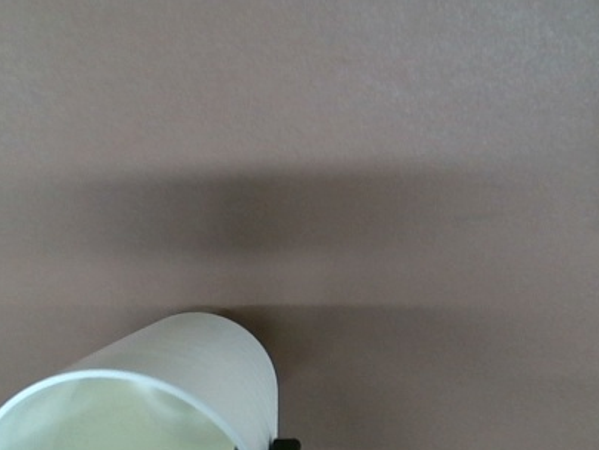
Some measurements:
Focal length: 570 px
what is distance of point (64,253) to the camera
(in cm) 22.2 centimeters
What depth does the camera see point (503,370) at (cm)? 20.3 centimeters
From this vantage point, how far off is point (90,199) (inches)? 8.5 inches
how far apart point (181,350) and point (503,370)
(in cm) 11.7 centimeters
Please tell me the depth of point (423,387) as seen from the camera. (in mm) 209 millimeters
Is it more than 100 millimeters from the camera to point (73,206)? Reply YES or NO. YES
